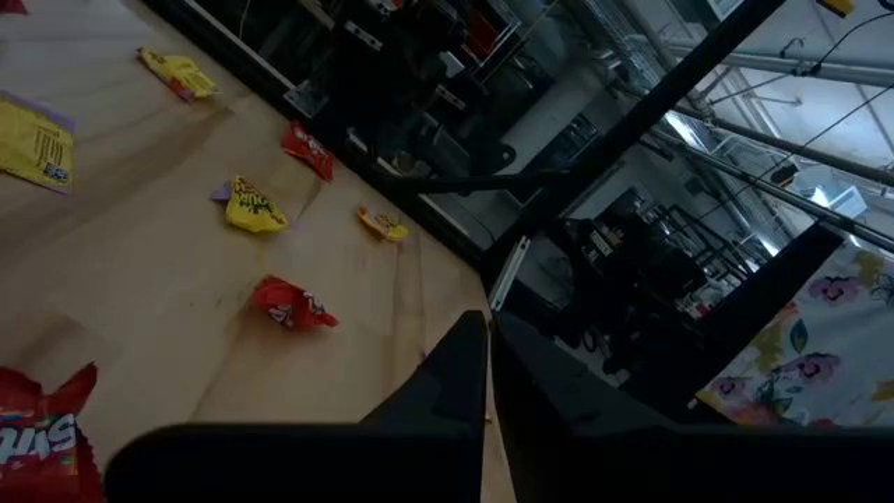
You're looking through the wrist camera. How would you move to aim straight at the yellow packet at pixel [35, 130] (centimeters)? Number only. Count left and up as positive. (28.8, 3.2)
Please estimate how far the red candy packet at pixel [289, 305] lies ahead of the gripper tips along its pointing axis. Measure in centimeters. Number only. 21.4
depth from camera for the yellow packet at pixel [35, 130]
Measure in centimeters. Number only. 29.9
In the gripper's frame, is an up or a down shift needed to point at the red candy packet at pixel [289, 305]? down
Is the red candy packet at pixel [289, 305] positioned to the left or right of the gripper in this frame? left
